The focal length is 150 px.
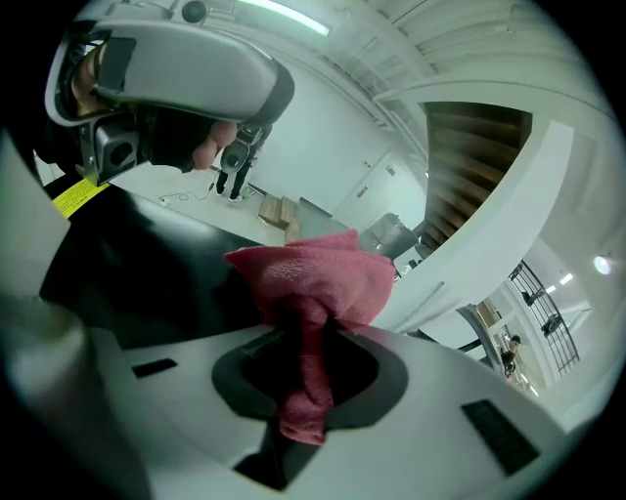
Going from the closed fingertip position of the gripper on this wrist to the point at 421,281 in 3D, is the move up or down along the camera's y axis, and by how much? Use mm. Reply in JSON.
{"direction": "down", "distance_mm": 147}

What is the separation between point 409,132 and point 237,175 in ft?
9.633

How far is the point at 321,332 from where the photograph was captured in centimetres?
9.5

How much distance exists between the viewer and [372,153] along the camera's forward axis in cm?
270.5

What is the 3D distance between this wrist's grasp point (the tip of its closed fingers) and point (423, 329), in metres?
1.215

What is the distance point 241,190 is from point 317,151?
1663 mm

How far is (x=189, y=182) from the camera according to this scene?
1989mm

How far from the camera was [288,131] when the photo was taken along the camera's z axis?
7.674 ft

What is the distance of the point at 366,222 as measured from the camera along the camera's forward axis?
383.7 cm

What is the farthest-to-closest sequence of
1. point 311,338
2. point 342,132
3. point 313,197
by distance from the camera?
1. point 313,197
2. point 342,132
3. point 311,338

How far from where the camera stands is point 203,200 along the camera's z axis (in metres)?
1.952

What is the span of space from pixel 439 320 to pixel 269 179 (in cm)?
341.6

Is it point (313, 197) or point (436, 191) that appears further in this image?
point (313, 197)

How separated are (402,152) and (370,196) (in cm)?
127.6

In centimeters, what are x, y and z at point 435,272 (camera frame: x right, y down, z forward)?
(69.7, 14.5, 66.8)

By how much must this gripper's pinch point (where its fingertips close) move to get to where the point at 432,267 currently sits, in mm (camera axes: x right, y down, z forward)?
(688, 60, 571)

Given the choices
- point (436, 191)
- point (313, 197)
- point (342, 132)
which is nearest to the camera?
point (436, 191)

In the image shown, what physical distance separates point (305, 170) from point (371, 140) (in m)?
1.516

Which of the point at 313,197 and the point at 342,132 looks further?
the point at 313,197

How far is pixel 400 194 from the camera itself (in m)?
3.335

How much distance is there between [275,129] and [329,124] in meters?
1.013

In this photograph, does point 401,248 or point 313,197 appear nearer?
point 401,248

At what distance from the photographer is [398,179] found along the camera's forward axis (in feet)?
10.075

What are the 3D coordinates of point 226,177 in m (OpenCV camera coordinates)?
(-1.361, -1.136, 2.090)

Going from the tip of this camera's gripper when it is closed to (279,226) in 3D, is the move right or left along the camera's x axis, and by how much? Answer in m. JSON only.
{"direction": "left", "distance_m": 0.538}

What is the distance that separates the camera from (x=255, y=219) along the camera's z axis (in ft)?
7.834

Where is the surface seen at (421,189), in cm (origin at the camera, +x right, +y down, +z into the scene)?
(294.6, -151.4, 323.7)
